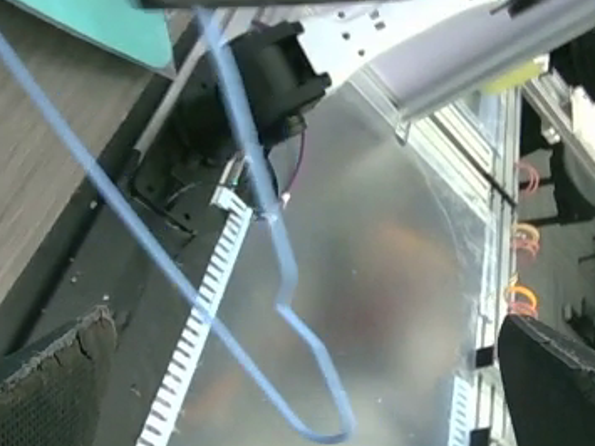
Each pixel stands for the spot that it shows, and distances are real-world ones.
Measure point (418, 69) to point (272, 312), straight line.
Answer: 43.3 centimeters
Please tell me the depth of point (418, 69) as seen from the camera.
Answer: 88.1 centimeters
Depth-wise, which is further back, point (272, 312) or point (580, 29)?
Answer: point (580, 29)
Distance from point (186, 285) to point (441, 4)?
Answer: 31.2 centimeters
I want to know how far point (205, 79) is from the camera.
Answer: 63.4 centimeters
Tell me how far into the scene point (186, 285) sits, measured from the camera.
Answer: 55.4 centimeters
